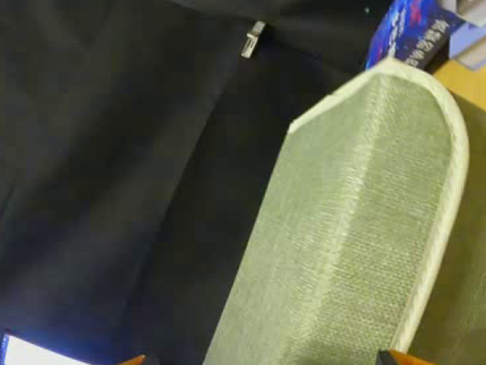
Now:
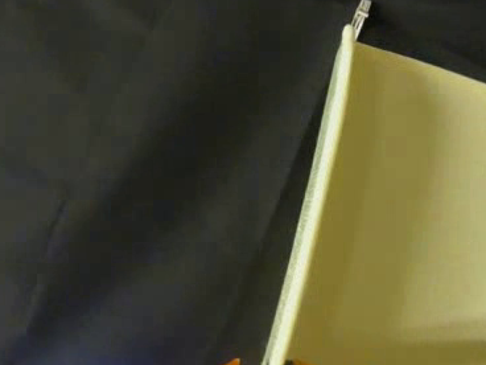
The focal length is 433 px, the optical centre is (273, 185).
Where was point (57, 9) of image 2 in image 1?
[18, 29]
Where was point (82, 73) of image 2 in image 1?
[34, 82]
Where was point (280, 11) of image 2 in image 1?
[191, 32]
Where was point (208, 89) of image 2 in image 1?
[128, 96]
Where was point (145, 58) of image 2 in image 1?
[83, 71]
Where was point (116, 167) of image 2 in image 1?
[56, 157]
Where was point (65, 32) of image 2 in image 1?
[23, 48]
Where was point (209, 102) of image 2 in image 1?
[128, 107]
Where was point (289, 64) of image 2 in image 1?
[193, 76]
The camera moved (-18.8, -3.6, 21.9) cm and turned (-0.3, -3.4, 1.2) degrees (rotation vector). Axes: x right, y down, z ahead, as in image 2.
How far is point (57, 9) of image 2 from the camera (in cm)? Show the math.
In image 1: (18, 29)
Lens distortion: too large to triangulate
Depth by eye ~ 88.9 cm
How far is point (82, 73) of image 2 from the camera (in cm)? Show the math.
In image 1: (34, 82)
Lens distortion: too large to triangulate
Depth by eye ~ 87.3 cm
